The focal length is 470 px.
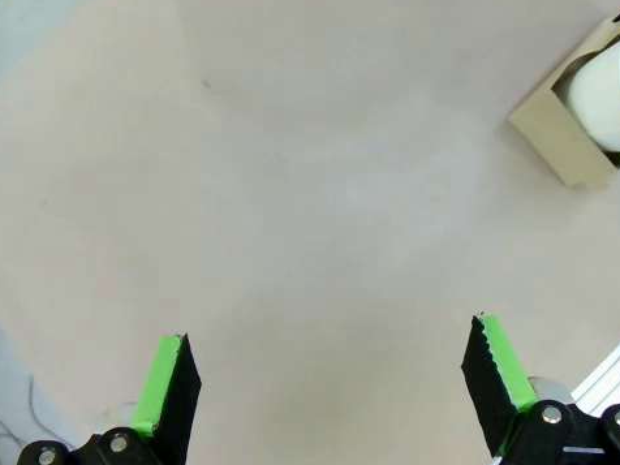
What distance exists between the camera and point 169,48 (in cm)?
40.5

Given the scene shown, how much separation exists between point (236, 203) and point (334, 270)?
0.328 feet

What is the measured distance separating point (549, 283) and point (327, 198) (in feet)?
0.690

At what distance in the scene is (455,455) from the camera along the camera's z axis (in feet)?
1.257

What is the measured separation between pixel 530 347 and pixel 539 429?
333 millimetres

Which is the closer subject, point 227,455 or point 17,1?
point 227,455

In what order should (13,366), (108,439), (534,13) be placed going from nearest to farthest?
1. (108,439)
2. (534,13)
3. (13,366)

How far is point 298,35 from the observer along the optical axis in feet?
1.302

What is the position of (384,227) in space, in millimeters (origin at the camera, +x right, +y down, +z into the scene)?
(62, -4, 390)

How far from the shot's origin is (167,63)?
0.405 metres

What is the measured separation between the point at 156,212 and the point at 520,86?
0.345 meters

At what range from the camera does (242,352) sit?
15.59 inches

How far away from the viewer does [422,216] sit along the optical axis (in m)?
0.388

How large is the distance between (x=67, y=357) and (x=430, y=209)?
1.200 ft

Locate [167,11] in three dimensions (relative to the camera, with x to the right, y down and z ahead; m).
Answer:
(-0.137, -0.212, 0.406)

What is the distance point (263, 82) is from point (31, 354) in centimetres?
35.1

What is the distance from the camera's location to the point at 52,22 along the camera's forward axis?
1.377 m

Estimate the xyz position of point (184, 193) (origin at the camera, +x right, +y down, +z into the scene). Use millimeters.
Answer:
(-110, -34, 402)

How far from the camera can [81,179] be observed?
409 millimetres

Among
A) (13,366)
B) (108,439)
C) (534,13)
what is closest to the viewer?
(108,439)

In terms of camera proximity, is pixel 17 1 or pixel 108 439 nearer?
pixel 108 439

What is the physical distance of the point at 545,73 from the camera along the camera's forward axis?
38.2cm
